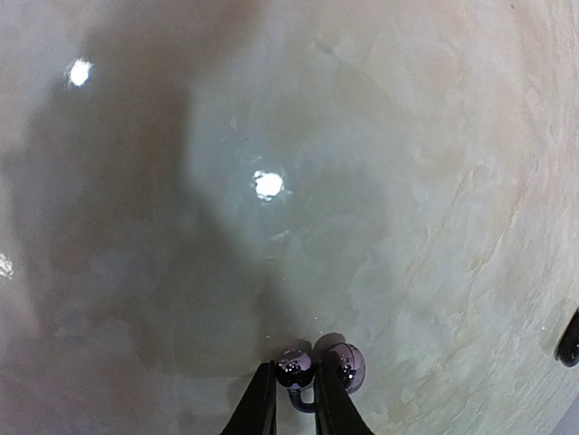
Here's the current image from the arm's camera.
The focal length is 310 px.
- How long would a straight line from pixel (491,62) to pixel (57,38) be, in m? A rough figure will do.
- 0.16 m
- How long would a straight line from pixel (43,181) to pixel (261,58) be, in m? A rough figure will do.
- 0.07 m
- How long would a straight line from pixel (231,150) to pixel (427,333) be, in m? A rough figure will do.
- 0.11 m
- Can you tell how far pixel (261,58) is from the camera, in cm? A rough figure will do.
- 8 cm
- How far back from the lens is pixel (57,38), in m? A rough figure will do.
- 0.06 m
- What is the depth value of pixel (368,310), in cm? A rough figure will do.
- 10 cm
